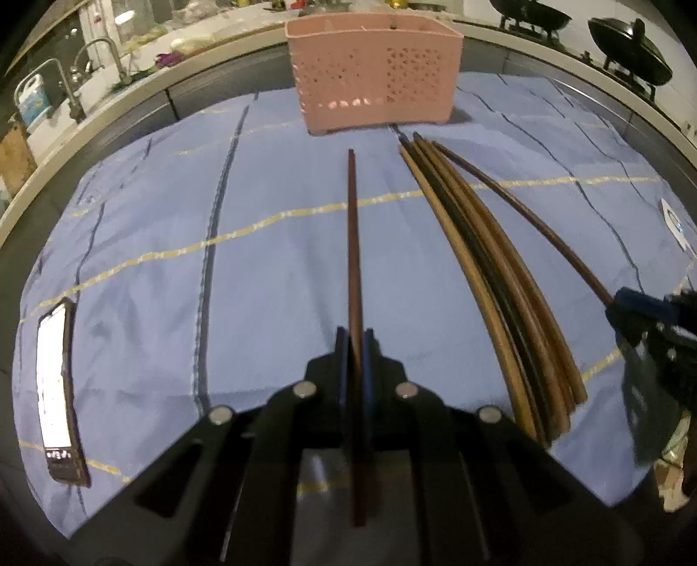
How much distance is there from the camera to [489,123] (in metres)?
0.246

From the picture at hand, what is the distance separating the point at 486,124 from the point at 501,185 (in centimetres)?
11.8

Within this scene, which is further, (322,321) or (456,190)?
(456,190)

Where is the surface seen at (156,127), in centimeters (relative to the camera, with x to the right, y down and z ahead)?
(-44.1, -33.3, 41.2)

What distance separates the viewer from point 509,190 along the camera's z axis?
7.24 inches

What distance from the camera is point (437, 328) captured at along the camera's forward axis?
130 mm

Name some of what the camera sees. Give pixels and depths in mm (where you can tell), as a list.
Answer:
- dark brown chopstick (354,244): 157 mm
- pink perforated basket (375,74): 189 mm
- lit phone (55,388)

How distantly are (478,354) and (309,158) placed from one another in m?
0.193

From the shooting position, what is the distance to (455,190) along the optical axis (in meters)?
0.173

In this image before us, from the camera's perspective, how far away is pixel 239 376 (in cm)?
11.8

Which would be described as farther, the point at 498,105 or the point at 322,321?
the point at 498,105

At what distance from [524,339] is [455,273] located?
2.16 inches

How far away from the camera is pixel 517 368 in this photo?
0.111m

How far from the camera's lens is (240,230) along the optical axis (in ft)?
0.555

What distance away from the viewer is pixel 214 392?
11.3cm

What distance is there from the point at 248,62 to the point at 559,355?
740 millimetres

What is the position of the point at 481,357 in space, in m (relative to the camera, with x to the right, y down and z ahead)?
(0.065, 0.041, 0.121)

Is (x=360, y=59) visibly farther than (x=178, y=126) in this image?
No
